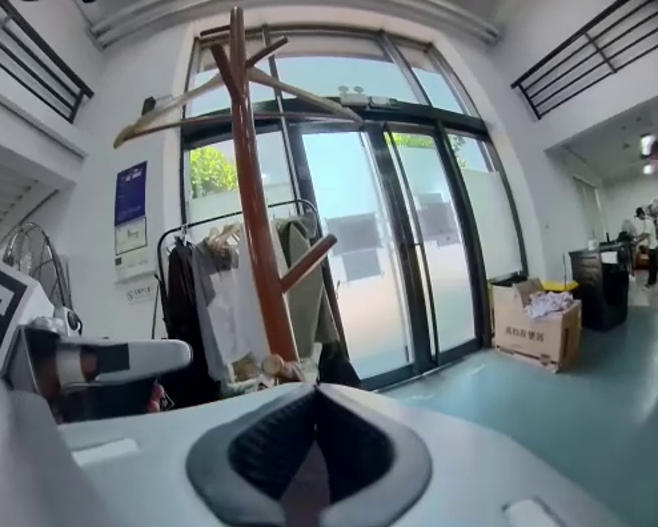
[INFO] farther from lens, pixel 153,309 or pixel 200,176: pixel 200,176
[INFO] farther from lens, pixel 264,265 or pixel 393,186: pixel 393,186
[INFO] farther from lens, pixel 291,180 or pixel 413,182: pixel 413,182
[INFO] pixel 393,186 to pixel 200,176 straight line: 1.64 m
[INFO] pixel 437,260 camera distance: 1.71 m
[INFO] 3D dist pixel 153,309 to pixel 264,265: 1.35 m
